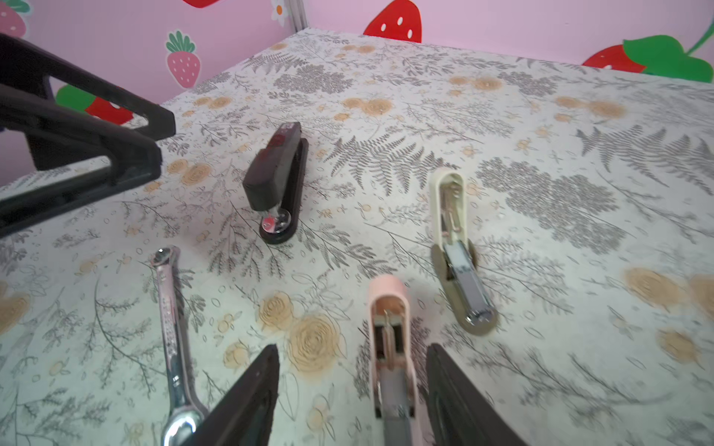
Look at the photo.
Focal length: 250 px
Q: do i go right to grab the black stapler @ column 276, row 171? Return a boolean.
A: False
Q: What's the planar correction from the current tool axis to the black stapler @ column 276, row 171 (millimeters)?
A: It's 63 mm to the left and 22 mm up in the gripper's frame.
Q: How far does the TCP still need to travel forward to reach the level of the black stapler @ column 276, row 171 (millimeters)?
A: About 150 mm, forward only.
